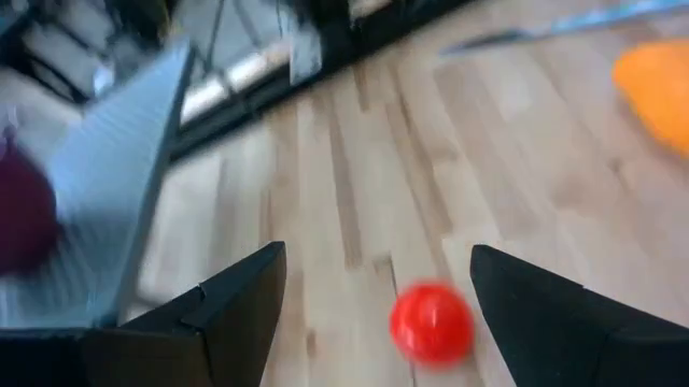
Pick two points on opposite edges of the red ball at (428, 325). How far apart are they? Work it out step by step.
Physical span ≈ 5.2 cm
Endpoints: (390, 325), (473, 325)
Span in pixels = 473 - 390 = 83 px
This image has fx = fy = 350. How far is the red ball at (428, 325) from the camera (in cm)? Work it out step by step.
Distance = focal length * physical span / span in pixels = 350 * 5.2 / 83 = 21.9 cm
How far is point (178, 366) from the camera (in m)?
0.051
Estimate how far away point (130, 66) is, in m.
3.712
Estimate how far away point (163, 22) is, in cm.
371.8
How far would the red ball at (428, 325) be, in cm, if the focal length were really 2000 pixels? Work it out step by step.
Distance = focal length * physical span / span in pixels = 2000 * 5.2 / 83 = 125.3 cm
